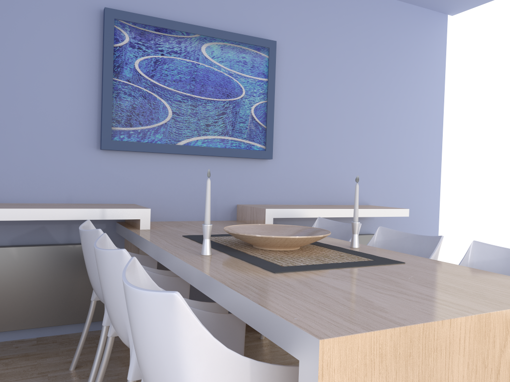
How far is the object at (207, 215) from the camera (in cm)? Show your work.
Opposite edges: (207, 171), (206, 255)
Actual span ≈ 34.1 cm
Span in pixels = √((207 - 206)² + (255 - 171)²) = 84 px
Focal length ≈ 440 px
Depth = focal length × actual span / span in pixels = 440 × 34.1 / 84 = 178.6 cm
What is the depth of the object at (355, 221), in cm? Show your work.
Opposite edges: (358, 176), (353, 248)
Actual span ≈ 34.7 cm
Span in pixels = √((358 - 353)² + (248 - 176)²) = 72 px
Depth = focal length × actual span / span in pixels = 440 × 34.7 / 72 = 212.1 cm
